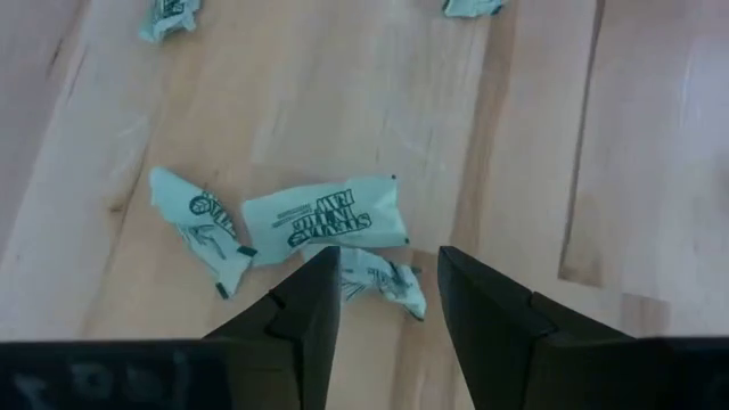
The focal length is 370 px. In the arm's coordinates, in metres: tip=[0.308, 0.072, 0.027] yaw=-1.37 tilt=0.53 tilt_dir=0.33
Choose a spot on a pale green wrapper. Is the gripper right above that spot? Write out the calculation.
Pale green wrapper: at (370, 273)
Where the gripper would land: (396, 266)
Error right in the picture ≈ -0.010 m
Error up in the picture ≈ -0.002 m
Picture right, in the arm's axes = (cos(yaw), sin(yaw)) = (cos(-1.37), sin(-1.37)) = (0.199, -0.980)
Picture up, in the arm's axes = (-sin(yaw), cos(yaw)) = (0.980, 0.199)
Move = error right × picture right + error up × picture up = -0.010 × (0.199, -0.980) + (-0.002) × (0.980, 0.199) = (-0.004, 0.009) m
New position = tip + move = (0.308, 0.072) + (-0.004, 0.009) = (0.304, 0.081) m
Distance to move = √((-0.004)² + 0.009²) = 0.010 m
Lined up (within 0.02 m)? 0.010 < 0.02, so yes
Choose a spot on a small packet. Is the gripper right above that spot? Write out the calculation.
Small packet: at (190, 208)
Where the gripper would land: (396, 266)
Error right in the picture ≈ -0.079 m
Error up in the picture ≈ 0.021 m
Picture right, in the arm's axes = (cos(yaw), sin(yaw)) = (cos(-1.37), sin(-1.37)) = (0.199, -0.980)
Picture up, in the arm's axes = (-sin(yaw), cos(yaw)) = (0.980, 0.199)
Move = error right × picture right + error up × picture up = -0.079 × (0.199, -0.980) + 0.021 × (0.980, 0.199) = (0.005, 0.082) m
New position = tip + move = (0.308, 0.072) + (0.005, 0.082) = (0.313, 0.154) m
Distance to move = √(0.005² + 0.082²) = 0.082 m
Lined up (within 0.02 m)? 0.082 ≥ 0.02, so no
